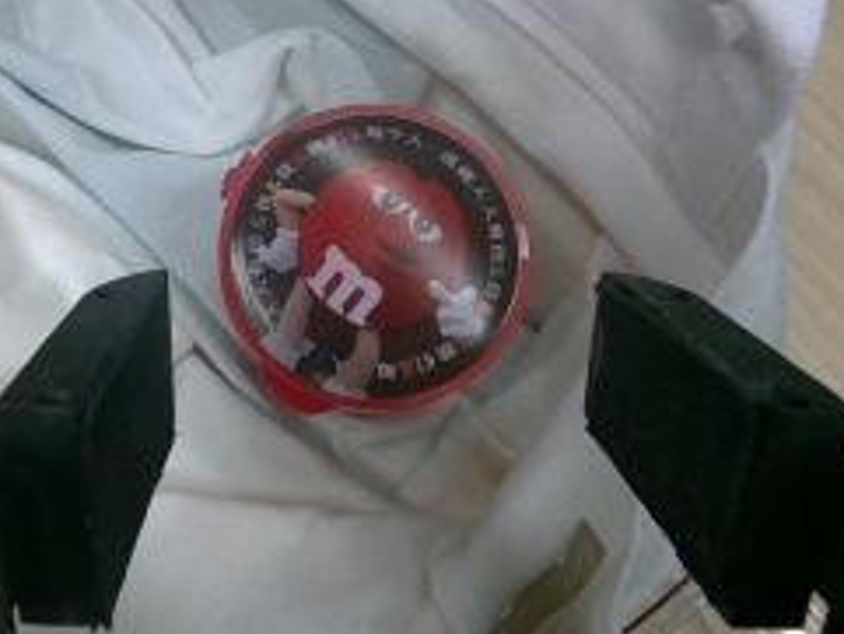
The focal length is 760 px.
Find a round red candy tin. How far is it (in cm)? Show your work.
Pixel: (372, 225)
Opposite edges: (218, 259), (527, 259)
Size in pixels = 527 - 218 = 309 px
Real size ~ 6.3 cm
Distance = focal length * real size / size in pixels = 760 * 6.3 / 309 = 15.5 cm
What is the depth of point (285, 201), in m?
0.15
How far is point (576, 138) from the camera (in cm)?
18.3
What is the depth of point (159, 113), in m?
0.22
